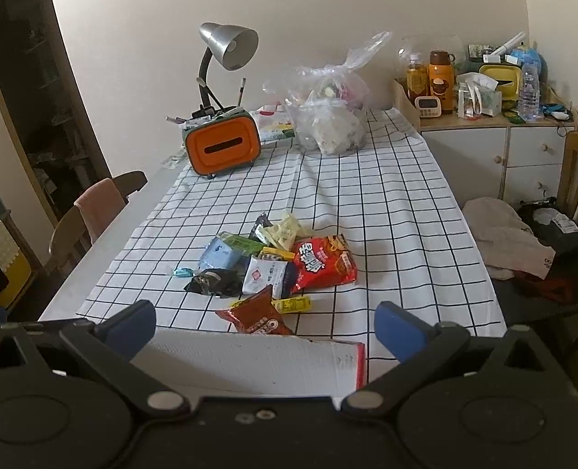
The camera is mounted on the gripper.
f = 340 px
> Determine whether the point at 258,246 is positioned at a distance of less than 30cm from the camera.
No.
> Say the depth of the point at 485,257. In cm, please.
Roughly 79.0cm.
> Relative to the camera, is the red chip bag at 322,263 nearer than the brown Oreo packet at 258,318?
No.
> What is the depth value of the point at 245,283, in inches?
Roughly 19.2in.
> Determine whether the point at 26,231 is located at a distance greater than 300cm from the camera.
No.
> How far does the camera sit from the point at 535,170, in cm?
Roughly 85.4cm.
